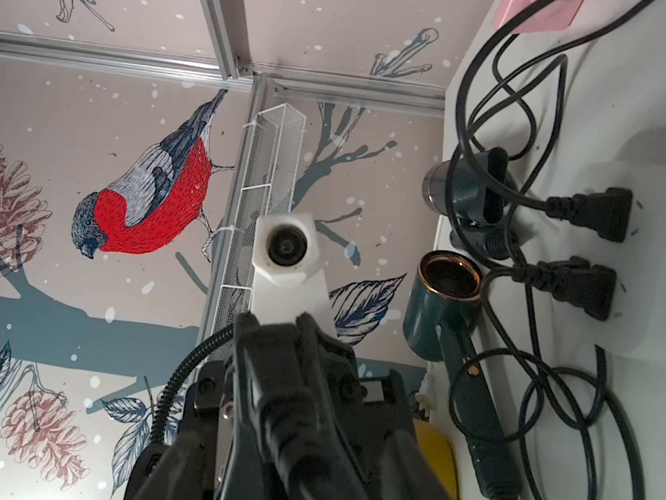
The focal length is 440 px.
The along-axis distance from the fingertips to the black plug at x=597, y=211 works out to 15.2 cm.
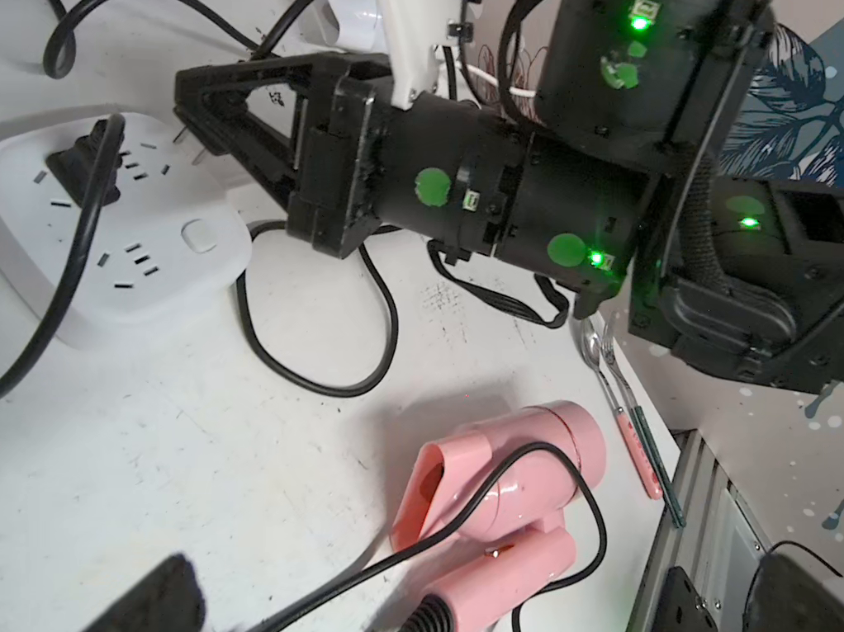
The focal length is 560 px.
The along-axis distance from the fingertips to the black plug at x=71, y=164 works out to 17.2 cm.
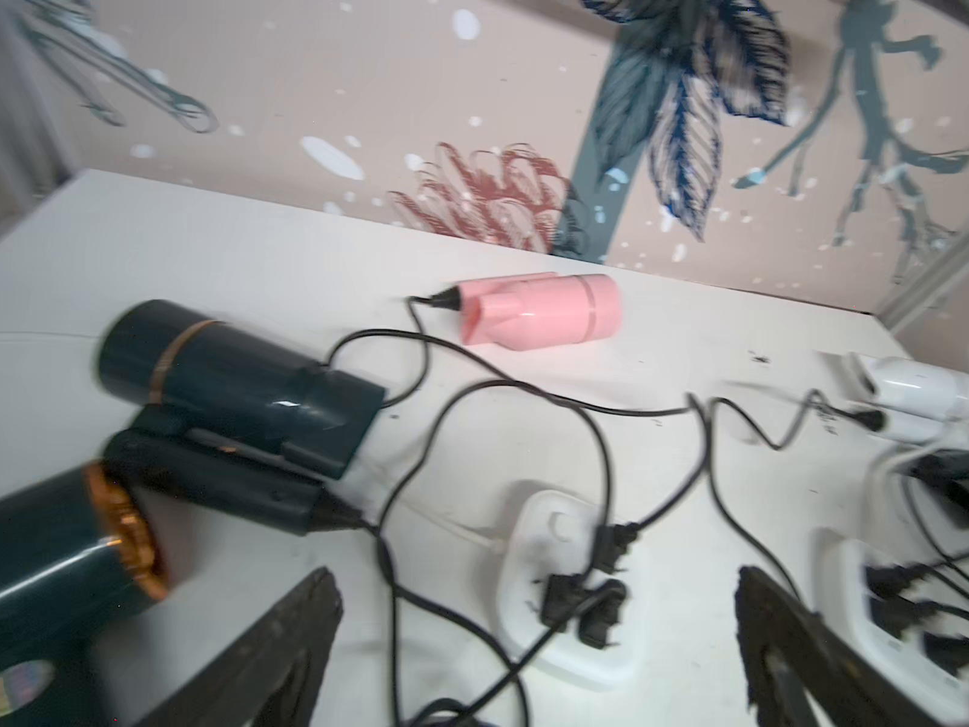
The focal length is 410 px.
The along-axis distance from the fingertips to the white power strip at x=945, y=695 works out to 9.3 cm.
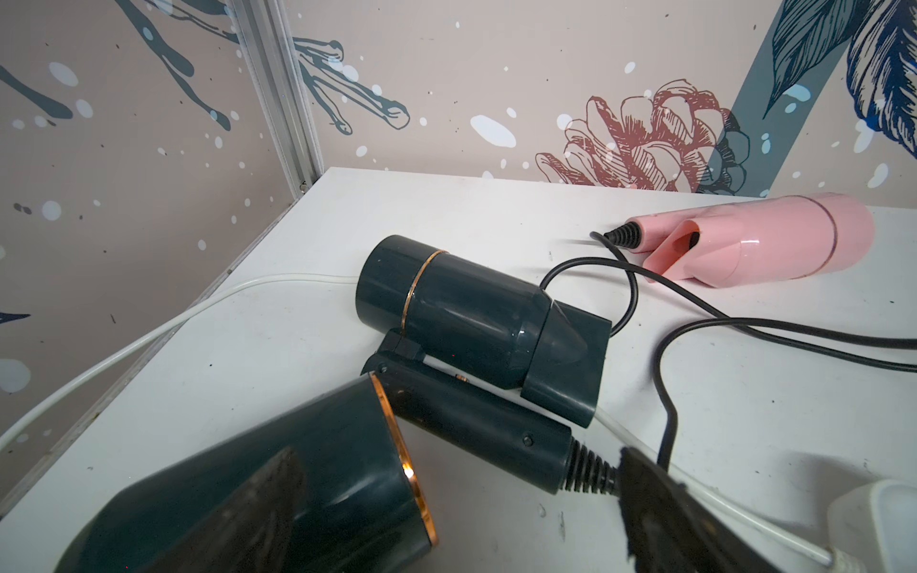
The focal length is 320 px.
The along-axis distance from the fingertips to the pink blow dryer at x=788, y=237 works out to 17.0 cm.
